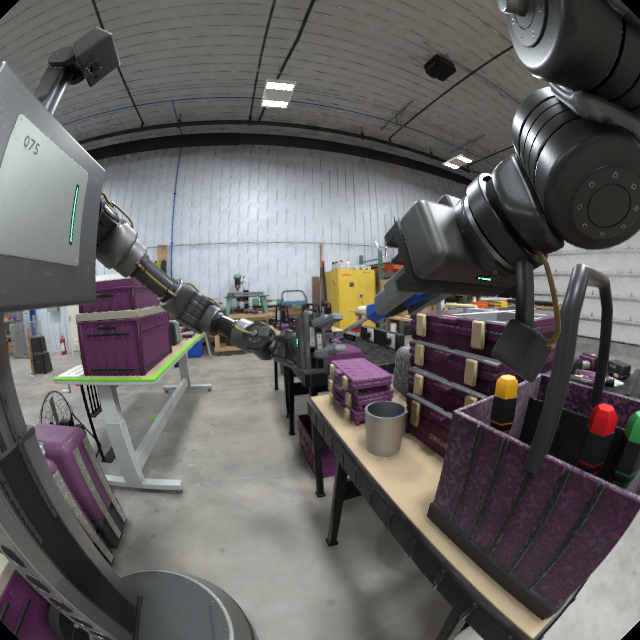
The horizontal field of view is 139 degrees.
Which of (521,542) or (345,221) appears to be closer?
(521,542)

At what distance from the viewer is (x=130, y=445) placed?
3.616ft

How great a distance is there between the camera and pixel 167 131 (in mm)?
4551

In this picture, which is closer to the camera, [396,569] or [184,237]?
[396,569]

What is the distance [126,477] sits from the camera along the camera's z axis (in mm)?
1061

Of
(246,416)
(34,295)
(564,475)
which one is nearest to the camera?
(564,475)

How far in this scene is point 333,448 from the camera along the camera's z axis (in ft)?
2.062

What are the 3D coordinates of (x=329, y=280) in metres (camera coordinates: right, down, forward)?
(0.218, -0.907, 6.032)

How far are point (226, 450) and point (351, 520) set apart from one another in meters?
1.075

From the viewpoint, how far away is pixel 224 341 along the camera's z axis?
511.0 centimetres

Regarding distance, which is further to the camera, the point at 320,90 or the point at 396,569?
the point at 320,90

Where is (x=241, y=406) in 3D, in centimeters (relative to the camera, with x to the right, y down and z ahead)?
(-80.3, 88.5, 253.1)

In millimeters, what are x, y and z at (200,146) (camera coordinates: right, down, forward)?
(-2972, -4315, 5131)

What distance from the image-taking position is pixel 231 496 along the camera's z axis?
4.041 ft

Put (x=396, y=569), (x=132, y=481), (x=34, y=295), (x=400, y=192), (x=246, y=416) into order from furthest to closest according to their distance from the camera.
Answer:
1. (x=400, y=192)
2. (x=246, y=416)
3. (x=132, y=481)
4. (x=396, y=569)
5. (x=34, y=295)

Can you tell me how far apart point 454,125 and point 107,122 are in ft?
26.985

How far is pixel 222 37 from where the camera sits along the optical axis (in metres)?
2.207

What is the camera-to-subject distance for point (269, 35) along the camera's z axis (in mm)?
2346

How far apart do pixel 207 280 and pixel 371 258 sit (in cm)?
415.7

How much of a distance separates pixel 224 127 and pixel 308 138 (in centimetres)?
210.6

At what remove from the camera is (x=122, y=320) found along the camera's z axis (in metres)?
1.032

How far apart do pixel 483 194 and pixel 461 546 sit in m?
0.409

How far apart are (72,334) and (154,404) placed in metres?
4.178
